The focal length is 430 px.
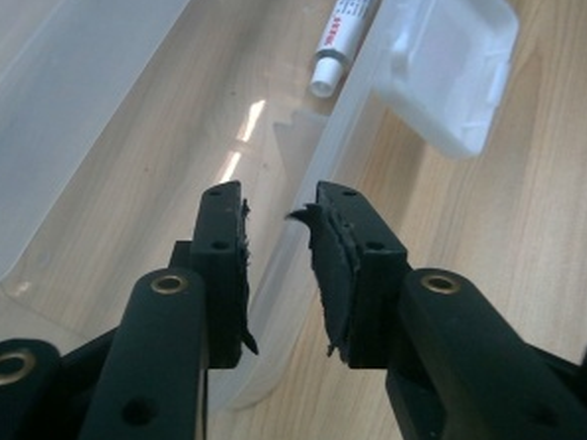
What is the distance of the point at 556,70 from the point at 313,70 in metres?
0.13

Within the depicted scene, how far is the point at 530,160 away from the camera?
222 millimetres

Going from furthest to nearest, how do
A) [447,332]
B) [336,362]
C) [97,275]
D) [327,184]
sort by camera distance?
[97,275] → [336,362] → [327,184] → [447,332]

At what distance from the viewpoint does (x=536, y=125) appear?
0.752 ft

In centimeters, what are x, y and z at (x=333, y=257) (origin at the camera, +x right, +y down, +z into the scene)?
(0.8, 0.8, 9.5)

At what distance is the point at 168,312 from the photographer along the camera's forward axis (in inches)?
2.65

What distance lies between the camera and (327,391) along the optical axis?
0.19 meters

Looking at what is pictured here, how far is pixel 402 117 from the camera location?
15.4cm

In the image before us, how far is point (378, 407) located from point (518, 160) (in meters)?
0.14

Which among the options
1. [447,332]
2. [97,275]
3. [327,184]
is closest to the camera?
[447,332]

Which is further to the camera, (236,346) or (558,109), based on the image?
(558,109)

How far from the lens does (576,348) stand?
7.40 inches

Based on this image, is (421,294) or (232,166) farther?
(232,166)

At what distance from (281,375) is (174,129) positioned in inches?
6.02

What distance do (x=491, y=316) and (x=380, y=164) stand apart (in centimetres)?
16.5

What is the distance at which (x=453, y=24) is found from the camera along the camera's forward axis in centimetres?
16.6

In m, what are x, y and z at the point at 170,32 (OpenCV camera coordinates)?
(-0.083, -0.127, 0.283)

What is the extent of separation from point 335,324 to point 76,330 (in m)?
0.17

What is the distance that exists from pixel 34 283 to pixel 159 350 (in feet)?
0.68

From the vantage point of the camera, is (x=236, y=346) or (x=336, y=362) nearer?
(x=236, y=346)

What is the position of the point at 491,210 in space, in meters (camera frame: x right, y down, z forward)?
(0.093, -0.005, 0.214)

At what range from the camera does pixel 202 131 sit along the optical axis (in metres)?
0.25

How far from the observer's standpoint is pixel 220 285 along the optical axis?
8.3cm
